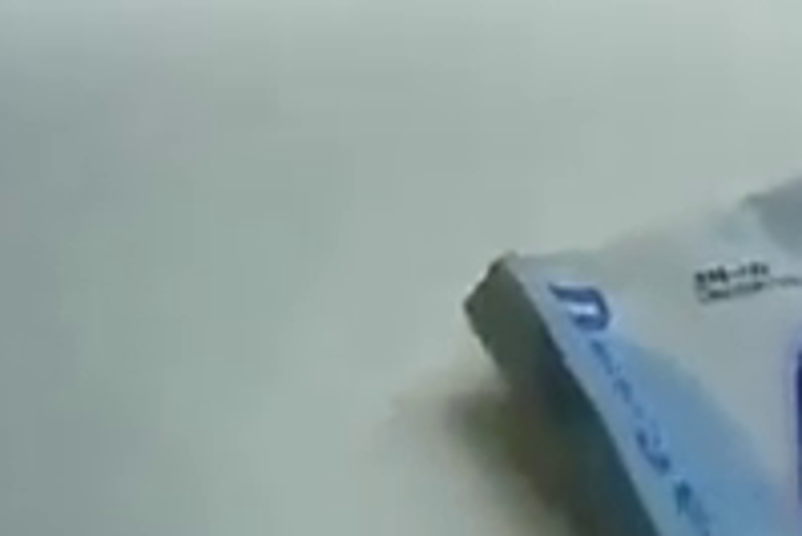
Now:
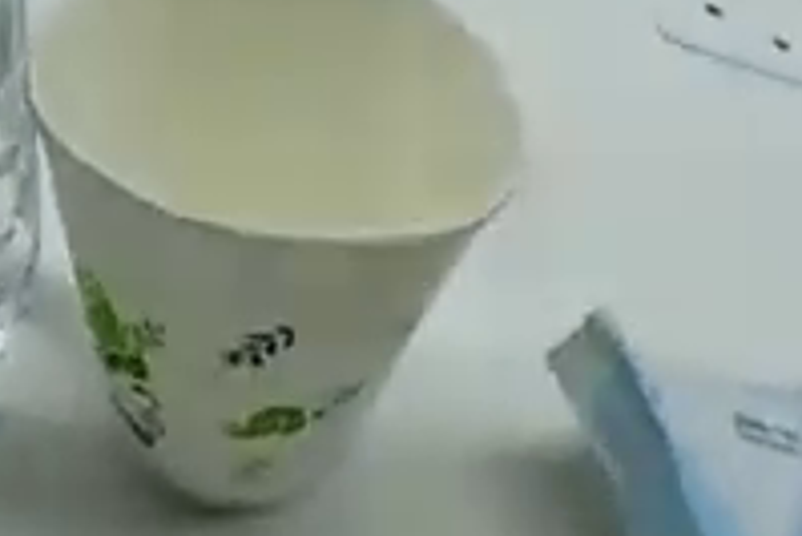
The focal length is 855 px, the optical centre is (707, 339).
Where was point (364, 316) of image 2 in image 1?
out of view
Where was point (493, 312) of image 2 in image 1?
out of view
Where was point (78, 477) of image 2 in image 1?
out of view
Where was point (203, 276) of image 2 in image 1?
out of view
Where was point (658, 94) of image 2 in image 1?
out of view
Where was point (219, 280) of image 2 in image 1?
out of view
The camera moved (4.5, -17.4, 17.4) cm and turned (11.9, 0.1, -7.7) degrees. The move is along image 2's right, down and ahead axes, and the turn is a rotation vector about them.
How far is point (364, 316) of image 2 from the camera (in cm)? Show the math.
Same point in image 1: out of view, so can't triangulate
Depth by eye ~ 10.3 cm
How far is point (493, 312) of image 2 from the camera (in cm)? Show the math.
Same point in image 1: out of view, so can't triangulate
Depth by eye ~ 19.5 cm
